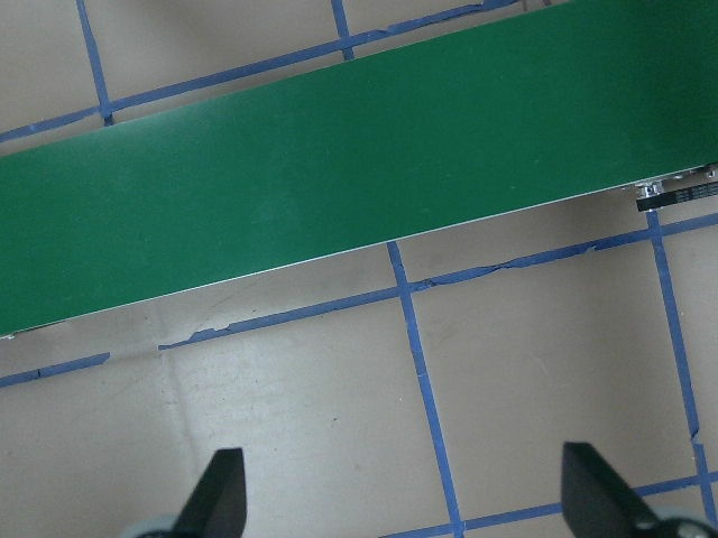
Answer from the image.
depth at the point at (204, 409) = 20.6 inches
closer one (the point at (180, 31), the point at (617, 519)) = The point at (617, 519)
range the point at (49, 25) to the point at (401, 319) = 17.8 inches
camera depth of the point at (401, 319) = 19.8 inches
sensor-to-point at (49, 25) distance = 20.0 inches
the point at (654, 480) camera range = 19.6 inches
